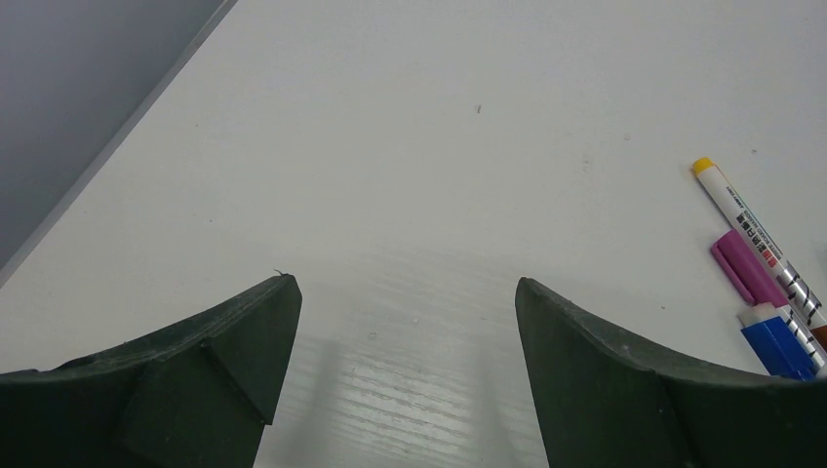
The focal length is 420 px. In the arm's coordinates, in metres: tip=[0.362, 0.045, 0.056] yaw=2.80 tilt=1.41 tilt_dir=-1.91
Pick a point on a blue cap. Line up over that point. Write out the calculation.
Blue cap: pixel (781, 341)
Where the gripper would land: (408, 331)
Gap right in the image ~ 0.165 m
Gap up in the image ~ -0.005 m
Image right, in the arm's axes = (cos(yaw), sin(yaw)) = (cos(2.80), sin(2.80)) = (-0.942, 0.335)
Image up, in the arm's axes = (-sin(yaw), cos(yaw)) = (-0.335, -0.942)
Move = gap right * image right + gap up * image up = 0.165 * (-0.942, 0.335) + (-0.005) * (-0.335, -0.942) = (-0.154, 0.060) m
New position = tip + move = (0.362, 0.045) + (-0.154, 0.060) = (0.208, 0.105) m
Length of the move = sqrt((-0.154)**2 + 0.060**2) = 0.165 m
Lined up to begin with (within 0.02 m)? 0.165 >= 0.02, so no
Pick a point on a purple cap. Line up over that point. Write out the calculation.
Purple cap: pixel (745, 272)
Where the gripper would land: (408, 331)
Gap right in the image ~ 0.163 m
Gap up in the image ~ 0.029 m
Image right, in the arm's axes = (cos(yaw), sin(yaw)) = (cos(2.80), sin(2.80)) = (-0.942, 0.335)
Image up, in the arm's axes = (-sin(yaw), cos(yaw)) = (-0.335, -0.942)
Move = gap right * image right + gap up * image up = 0.163 * (-0.942, 0.335) + 0.029 * (-0.335, -0.942) = (-0.163, 0.027) m
New position = tip + move = (0.362, 0.045) + (-0.163, 0.027) = (0.199, 0.072) m
Length of the move = sqrt((-0.163)**2 + 0.027**2) = 0.165 m
Lined up to begin with (within 0.02 m)? 0.165 >= 0.02, so no
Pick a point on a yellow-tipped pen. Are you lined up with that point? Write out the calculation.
Yellow-tipped pen: pixel (745, 219)
Where the gripper would land: (408, 331)
Gap right in the image ~ 0.173 m
Gap up in the image ~ 0.059 m
Image right, in the arm's axes = (cos(yaw), sin(yaw)) = (cos(2.80), sin(2.80)) = (-0.942, 0.335)
Image up, in the arm's axes = (-sin(yaw), cos(yaw)) = (-0.335, -0.942)
Move = gap right * image right + gap up * image up = 0.173 * (-0.942, 0.335) + 0.059 * (-0.335, -0.942) = (-0.183, 0.002) m
New position = tip + move = (0.362, 0.045) + (-0.183, 0.002) = (0.179, 0.047) m
Length of the move = sqrt((-0.183)**2 + 0.002**2) = 0.183 m
Lined up (within 0.02 m)? 0.183 >= 0.02, so no
